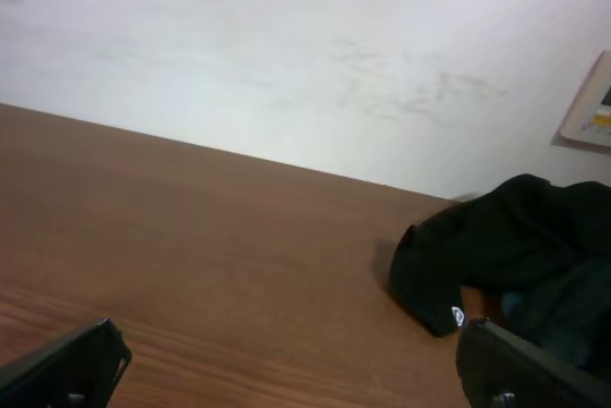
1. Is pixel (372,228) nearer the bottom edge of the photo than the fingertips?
no
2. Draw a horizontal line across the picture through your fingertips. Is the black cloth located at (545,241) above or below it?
above
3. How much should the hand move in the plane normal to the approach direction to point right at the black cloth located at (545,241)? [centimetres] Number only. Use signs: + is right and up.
(27.4, -12.8)
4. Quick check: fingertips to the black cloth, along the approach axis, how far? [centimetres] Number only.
26.7
